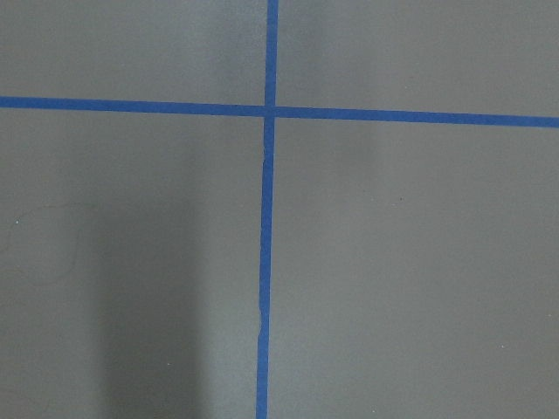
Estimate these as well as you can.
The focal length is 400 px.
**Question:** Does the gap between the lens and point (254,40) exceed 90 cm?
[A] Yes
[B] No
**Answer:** B

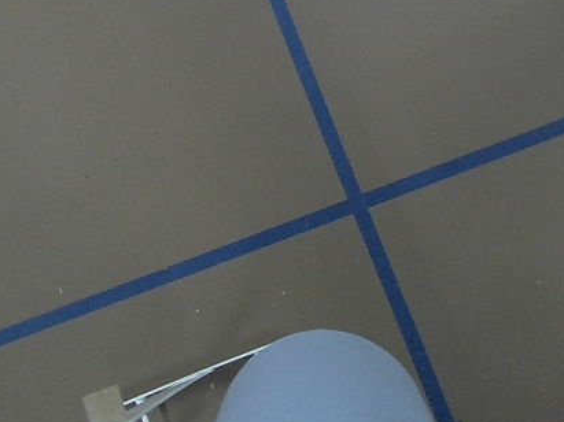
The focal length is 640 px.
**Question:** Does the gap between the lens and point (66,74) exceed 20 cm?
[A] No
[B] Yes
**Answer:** B

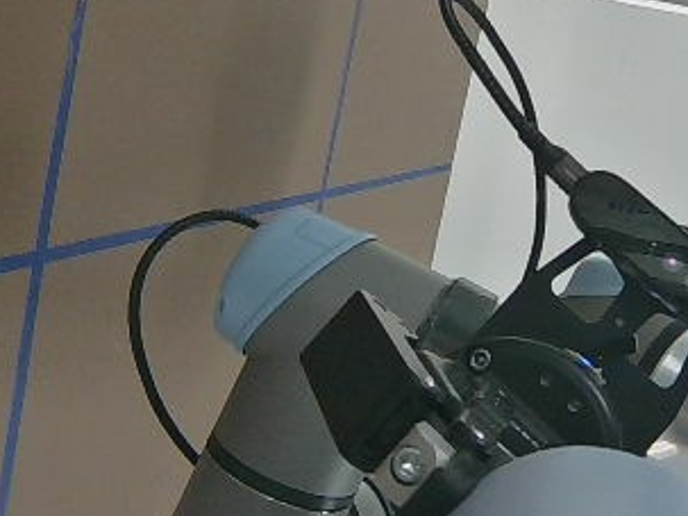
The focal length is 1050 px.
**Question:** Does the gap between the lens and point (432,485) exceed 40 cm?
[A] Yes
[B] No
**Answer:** B

